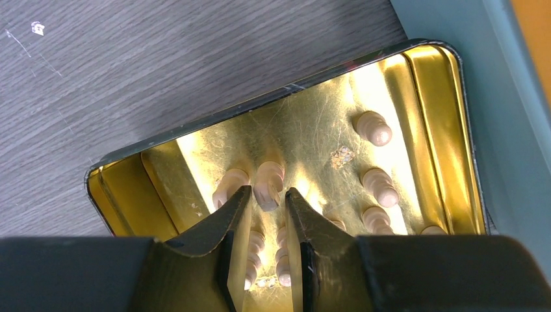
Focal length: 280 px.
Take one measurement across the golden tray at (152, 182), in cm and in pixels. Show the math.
Real size ≈ 14.4 cm
Edges: (137, 143), (469, 136)
Size in the image = √((469 − 137)² + (143 − 136)²) = 332 px
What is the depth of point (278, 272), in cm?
15.1
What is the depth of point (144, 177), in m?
0.177
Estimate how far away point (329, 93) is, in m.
0.158
